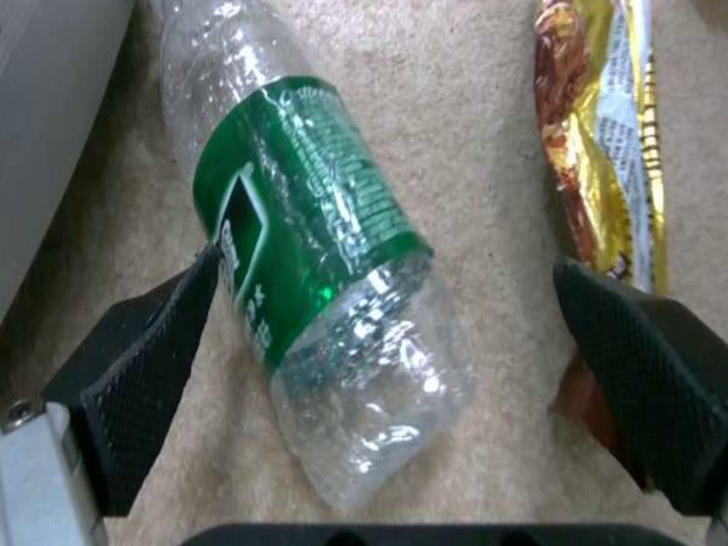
The camera's distance to the plastic bottle at <308, 235> comes out to 11.5cm.
The point at <391, 514> is at a depth of 15.4cm.
Measured from the camera, the point at <549, 67> is 17.1cm away.
